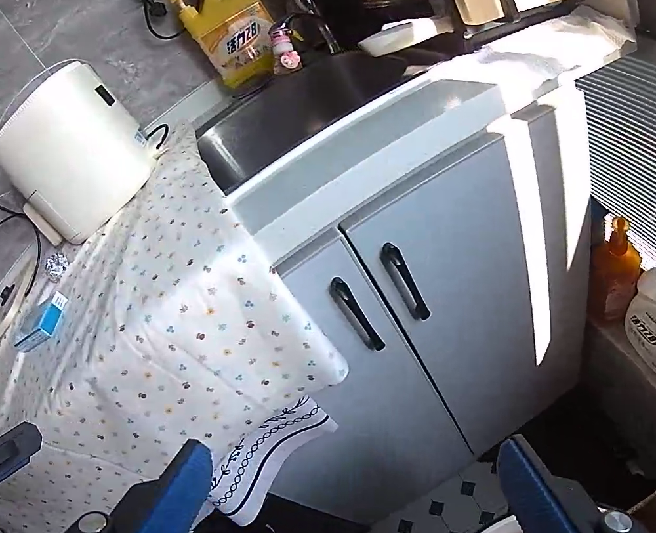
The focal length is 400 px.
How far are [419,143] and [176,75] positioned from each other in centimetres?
62.0

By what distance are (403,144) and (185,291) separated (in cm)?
22.0

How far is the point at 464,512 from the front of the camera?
848 mm

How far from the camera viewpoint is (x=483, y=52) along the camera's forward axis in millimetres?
368

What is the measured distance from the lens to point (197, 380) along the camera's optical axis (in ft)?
1.17

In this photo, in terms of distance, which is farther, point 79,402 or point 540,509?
point 79,402

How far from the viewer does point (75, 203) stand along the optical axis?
1.775 feet

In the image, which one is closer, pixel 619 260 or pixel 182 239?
pixel 182 239

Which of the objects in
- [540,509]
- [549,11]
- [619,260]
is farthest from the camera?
[619,260]

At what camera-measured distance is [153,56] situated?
0.68 metres

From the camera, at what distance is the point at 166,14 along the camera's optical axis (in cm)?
62.6

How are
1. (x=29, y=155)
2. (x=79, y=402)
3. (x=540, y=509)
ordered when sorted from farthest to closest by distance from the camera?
(x=29, y=155)
(x=79, y=402)
(x=540, y=509)

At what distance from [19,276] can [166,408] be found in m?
0.67

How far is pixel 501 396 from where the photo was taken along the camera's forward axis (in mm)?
693

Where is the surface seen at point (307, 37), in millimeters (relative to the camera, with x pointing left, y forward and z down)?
(40, 630, -407)

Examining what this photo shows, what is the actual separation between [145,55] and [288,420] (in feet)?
2.38

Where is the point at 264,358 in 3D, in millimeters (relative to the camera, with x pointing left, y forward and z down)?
(61, 373, 86)

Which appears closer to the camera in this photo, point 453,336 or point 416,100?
point 416,100

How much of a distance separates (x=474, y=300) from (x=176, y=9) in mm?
725

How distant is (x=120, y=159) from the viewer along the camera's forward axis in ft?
1.82

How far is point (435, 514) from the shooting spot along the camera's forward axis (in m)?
0.88

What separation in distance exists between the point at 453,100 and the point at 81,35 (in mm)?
727

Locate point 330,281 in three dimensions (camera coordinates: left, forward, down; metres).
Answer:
(-0.002, 0.396, 0.014)
